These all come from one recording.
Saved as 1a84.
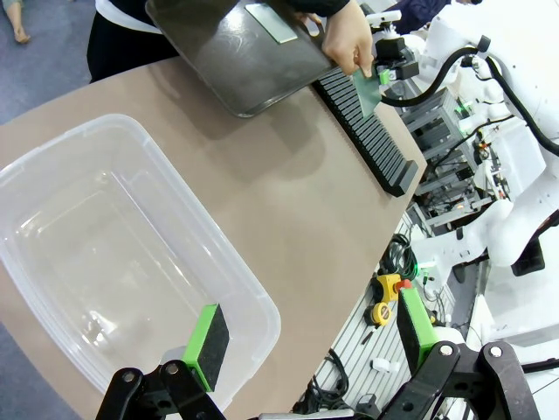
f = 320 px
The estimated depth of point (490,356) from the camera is 85 mm.
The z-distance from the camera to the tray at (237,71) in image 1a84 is 500 mm.
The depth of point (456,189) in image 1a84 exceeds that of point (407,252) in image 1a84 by 1677 mm.
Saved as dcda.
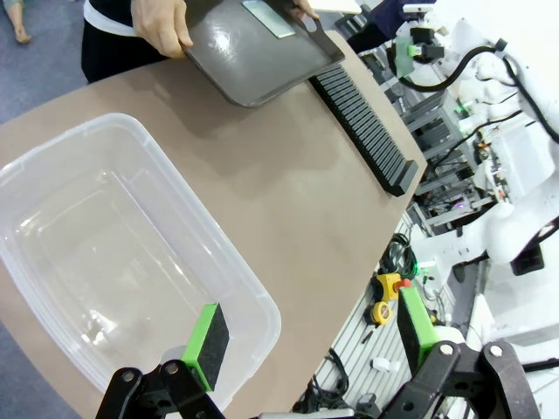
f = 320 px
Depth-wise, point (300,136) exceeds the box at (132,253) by 290 mm.
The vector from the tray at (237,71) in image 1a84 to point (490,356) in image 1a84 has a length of 529 mm.
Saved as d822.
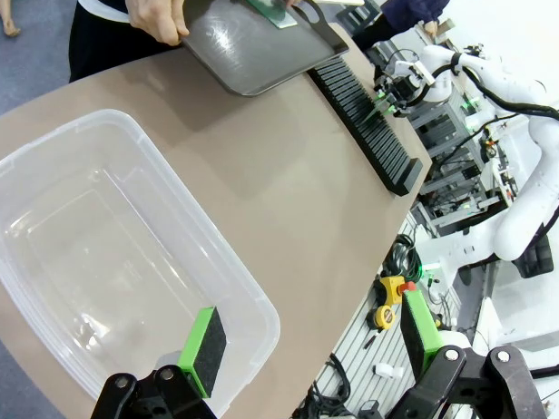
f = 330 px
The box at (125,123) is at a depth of 329 mm.
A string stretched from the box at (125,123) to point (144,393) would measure 309 mm.
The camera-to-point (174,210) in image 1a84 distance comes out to 371 mm.
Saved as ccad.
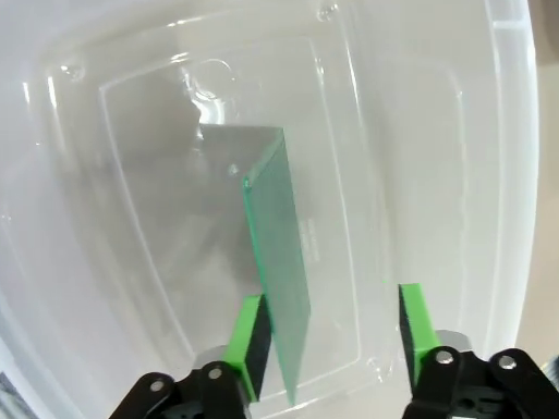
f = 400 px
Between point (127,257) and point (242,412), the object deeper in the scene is point (127,257).
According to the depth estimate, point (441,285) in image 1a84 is 1030 mm from the camera.
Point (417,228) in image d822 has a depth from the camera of 1117 mm.
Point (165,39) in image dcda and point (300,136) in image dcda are 367 mm apart.
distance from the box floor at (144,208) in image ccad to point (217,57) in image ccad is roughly 87 mm
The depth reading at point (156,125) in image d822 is 469 mm.
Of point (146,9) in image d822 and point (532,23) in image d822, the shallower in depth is point (146,9) in image d822.
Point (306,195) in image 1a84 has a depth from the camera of 621 mm.
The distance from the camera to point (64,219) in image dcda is 336 mm.
